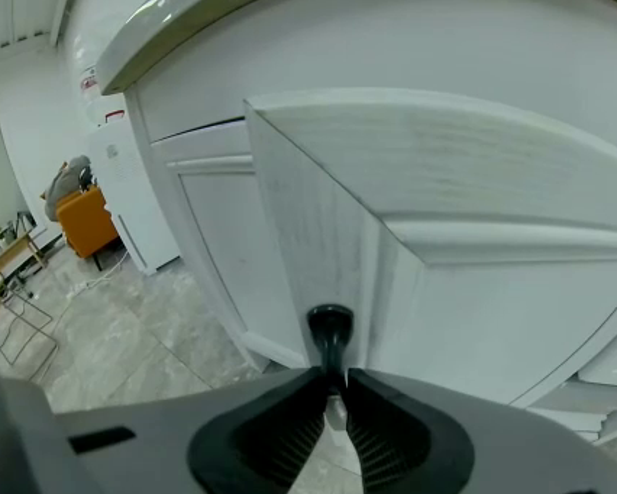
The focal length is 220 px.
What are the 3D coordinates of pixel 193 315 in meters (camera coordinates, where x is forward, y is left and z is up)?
(0.883, 0.505, -0.285)

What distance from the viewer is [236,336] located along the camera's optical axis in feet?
1.697

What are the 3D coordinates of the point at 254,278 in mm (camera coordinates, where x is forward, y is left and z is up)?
(323, 81, -47)

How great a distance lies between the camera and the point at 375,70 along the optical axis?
0.111 metres

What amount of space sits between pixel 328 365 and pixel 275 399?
3.2cm

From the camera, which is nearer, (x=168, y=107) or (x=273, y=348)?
(x=168, y=107)

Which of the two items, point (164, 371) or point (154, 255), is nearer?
point (164, 371)

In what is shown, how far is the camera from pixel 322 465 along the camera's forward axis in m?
0.384

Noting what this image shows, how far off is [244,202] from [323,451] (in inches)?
23.14

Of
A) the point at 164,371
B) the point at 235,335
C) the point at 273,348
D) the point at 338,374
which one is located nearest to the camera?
the point at 338,374

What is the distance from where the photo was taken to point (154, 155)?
0.282m

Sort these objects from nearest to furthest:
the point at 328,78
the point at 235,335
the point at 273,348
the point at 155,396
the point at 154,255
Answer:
1. the point at 328,78
2. the point at 273,348
3. the point at 235,335
4. the point at 155,396
5. the point at 154,255

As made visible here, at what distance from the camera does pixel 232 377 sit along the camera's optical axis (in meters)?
0.627

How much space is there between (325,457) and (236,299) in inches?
17.58

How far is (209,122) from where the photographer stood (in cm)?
20.1

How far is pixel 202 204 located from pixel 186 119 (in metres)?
0.112

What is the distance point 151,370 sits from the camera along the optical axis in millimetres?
672

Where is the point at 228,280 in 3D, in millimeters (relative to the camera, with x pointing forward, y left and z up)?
(373, 141, -56)

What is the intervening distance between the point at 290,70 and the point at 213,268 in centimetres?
32.3

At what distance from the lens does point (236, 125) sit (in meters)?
0.188

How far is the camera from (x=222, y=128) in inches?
7.78

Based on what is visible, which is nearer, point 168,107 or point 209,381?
point 168,107

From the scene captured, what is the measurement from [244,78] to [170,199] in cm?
23.6
